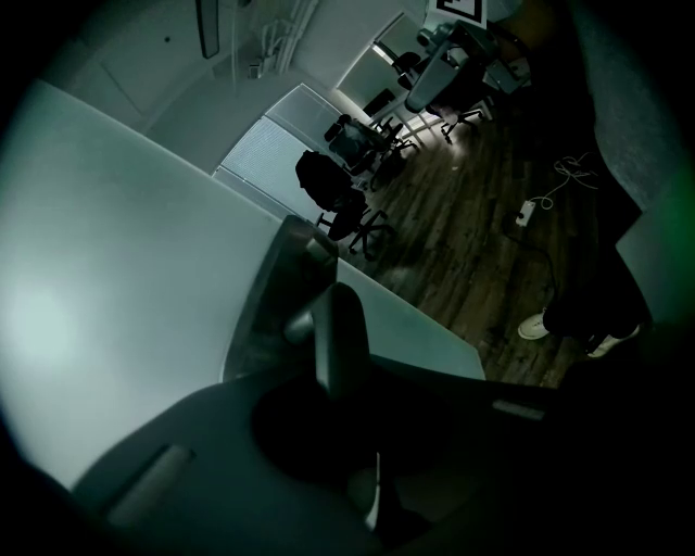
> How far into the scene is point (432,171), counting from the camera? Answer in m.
About 1.60 m.
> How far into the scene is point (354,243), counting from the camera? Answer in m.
About 2.15 m.
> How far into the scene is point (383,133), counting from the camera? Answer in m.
About 2.17 m.
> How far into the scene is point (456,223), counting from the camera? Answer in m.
About 1.12 m.
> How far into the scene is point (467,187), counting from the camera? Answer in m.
About 1.15 m.
